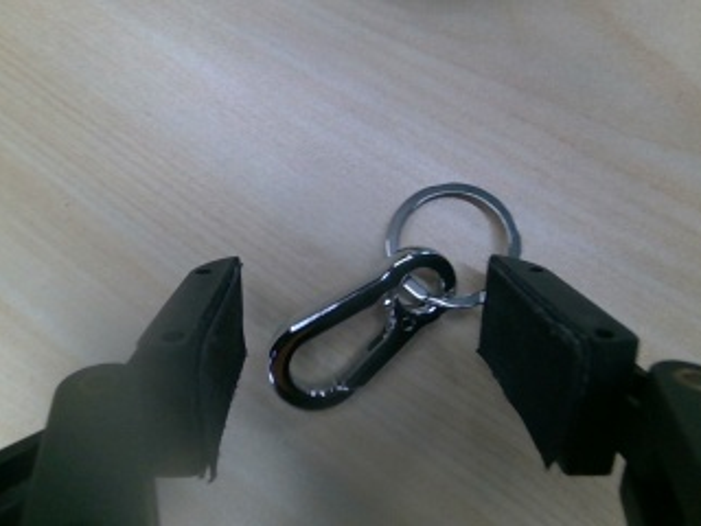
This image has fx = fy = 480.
> Say the depth of the point at (x=198, y=489). Report lengths in centimeters. Just the number.
11.6
> Estimate how far from the lens the point at (x=509, y=441) is. Report lengths in centimeters. Just the number.
11.5
> Say the depth of the point at (x=108, y=281). Report lengths in centimeters. Just the number.
11.9
> depth from camera for the point at (x=550, y=353)
Report lengths in centimeters. Just the number.
7.4
> Can you tell how far the point at (x=557, y=193) is from the camera (centimeters)? Just the number.
11.7
> Estimate depth: the point at (x=380, y=36). Report lengths in centimeters. Just the number.
12.0
> The point at (x=399, y=393) — depth (centimeters)? Just the number.
11.6
